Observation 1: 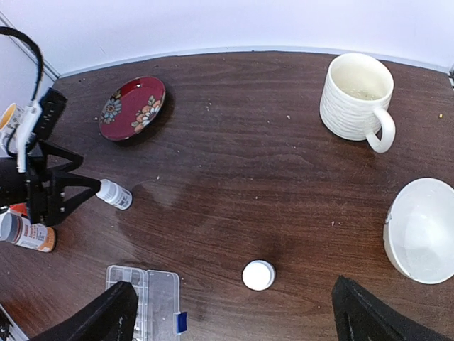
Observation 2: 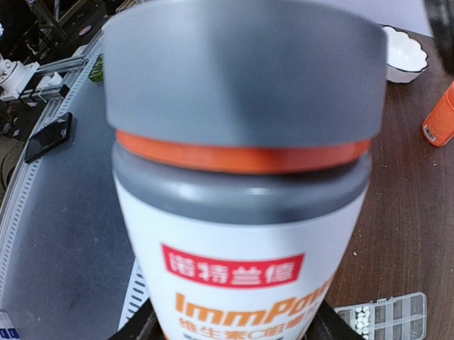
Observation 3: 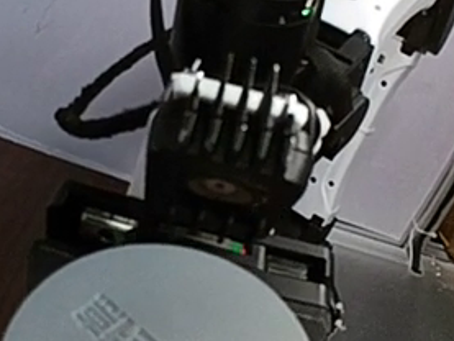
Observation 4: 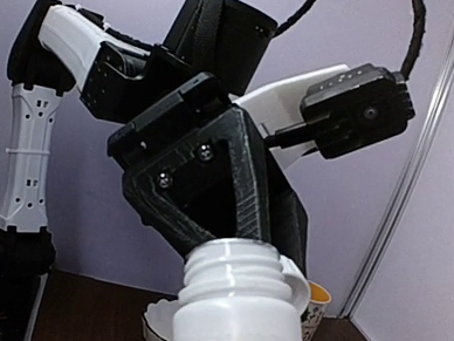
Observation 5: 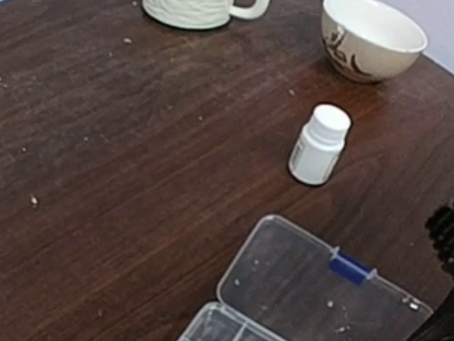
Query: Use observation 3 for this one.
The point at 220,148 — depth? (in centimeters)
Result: 11.5 cm
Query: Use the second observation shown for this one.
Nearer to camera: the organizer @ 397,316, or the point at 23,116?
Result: the organizer @ 397,316
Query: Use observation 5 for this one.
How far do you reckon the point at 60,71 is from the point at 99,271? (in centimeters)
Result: 22.3 cm
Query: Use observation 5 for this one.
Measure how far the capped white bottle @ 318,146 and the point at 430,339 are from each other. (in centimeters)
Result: 17.2 cm
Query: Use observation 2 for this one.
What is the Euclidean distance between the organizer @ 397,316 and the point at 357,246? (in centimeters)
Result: 11.0 cm
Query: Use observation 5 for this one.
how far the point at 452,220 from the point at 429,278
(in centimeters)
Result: 21.1 cm
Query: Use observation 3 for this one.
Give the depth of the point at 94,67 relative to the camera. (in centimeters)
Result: 75.4 cm
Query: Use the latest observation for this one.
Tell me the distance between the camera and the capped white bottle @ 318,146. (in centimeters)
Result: 37.1 cm
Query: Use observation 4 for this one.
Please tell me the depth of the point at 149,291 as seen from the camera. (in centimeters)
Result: 75.0 cm
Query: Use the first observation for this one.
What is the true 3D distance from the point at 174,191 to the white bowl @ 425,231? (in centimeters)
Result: 36.0 cm
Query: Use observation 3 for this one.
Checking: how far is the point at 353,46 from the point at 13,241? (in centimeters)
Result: 45.0 cm
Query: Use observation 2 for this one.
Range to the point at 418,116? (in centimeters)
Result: 31.5 cm
